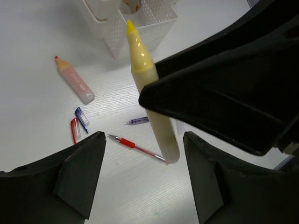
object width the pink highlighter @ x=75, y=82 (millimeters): 25
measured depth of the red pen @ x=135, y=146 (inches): 13.9
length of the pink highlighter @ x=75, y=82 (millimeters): 105
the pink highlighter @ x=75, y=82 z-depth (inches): 13.0
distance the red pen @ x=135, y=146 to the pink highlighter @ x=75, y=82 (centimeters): 16.4
